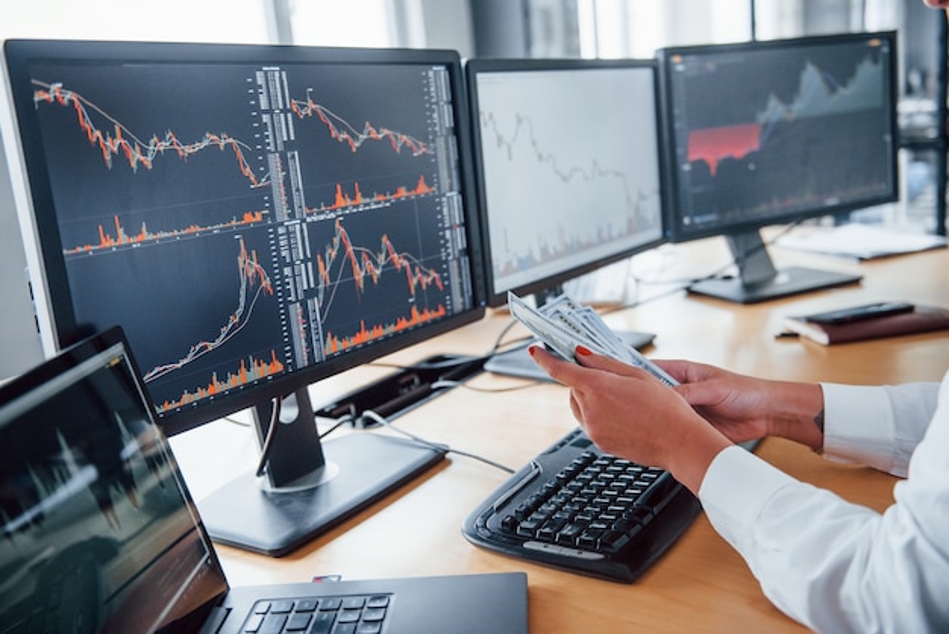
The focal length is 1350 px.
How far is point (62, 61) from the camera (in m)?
1.182
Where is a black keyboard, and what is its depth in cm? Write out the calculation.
Pixel: (584, 513)
Edge pixels: (472, 513), (699, 510)
Apparent size = √((699 − 472)² + (513 − 510)²) = 227 px
Physical size ≈ 22.0 cm
Depth = focal length × physical size / apparent size = 1350 × 22.0 / 227 = 130.8 cm
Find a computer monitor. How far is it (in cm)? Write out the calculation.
Pixel: (563, 169)
Edge pixels: (532, 366), (575, 59)
Apparent size = √((575 − 532)² + (366 − 59)²) = 310 px
Physical size ≈ 41.8 cm
Depth = focal length × physical size / apparent size = 1350 × 41.8 / 310 = 182.0 cm
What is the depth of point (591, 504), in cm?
131.7
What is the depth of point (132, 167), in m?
1.232
